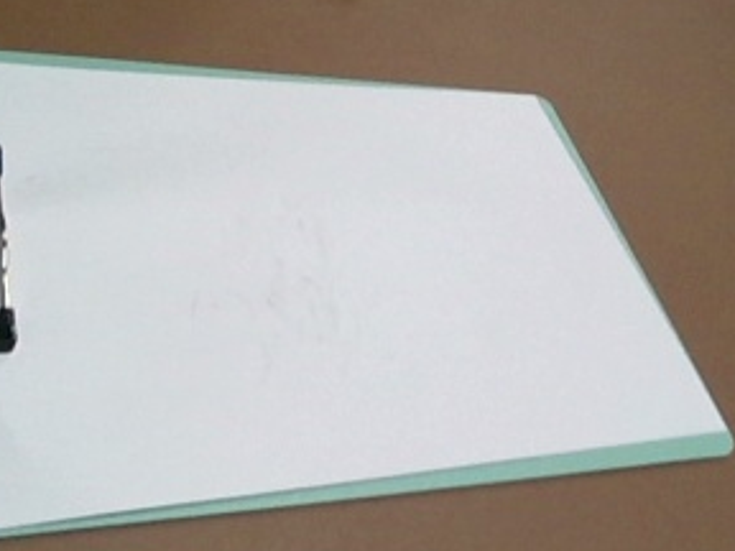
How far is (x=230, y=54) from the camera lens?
475 mm

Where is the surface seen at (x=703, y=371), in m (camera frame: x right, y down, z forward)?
(0.149, 0.043, 0.437)

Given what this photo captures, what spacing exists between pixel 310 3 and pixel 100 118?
15.7 cm

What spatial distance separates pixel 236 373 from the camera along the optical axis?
0.35 metres

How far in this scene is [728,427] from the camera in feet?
1.38

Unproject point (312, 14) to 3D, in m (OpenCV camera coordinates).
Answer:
(-0.029, -0.137, 0.518)

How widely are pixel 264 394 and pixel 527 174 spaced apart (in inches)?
7.84

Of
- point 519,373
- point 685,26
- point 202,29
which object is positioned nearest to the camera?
point 519,373

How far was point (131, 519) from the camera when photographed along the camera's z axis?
0.31 meters

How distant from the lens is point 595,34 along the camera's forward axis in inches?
23.77

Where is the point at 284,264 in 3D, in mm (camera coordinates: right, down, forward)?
(-33, -5, 395)

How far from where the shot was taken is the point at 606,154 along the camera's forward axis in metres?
0.52

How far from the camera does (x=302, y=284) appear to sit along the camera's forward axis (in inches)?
15.38

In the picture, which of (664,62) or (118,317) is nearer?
(118,317)

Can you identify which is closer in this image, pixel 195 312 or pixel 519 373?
pixel 195 312

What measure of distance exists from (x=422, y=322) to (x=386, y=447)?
0.209 feet

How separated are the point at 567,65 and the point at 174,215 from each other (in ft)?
0.91

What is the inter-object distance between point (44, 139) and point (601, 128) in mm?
293

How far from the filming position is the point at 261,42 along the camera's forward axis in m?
0.49

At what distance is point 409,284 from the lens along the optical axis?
0.41 m

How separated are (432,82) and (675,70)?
0.605ft

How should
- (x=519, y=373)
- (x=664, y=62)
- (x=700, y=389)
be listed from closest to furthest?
1. (x=519, y=373)
2. (x=700, y=389)
3. (x=664, y=62)

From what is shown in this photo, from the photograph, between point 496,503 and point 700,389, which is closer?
point 496,503
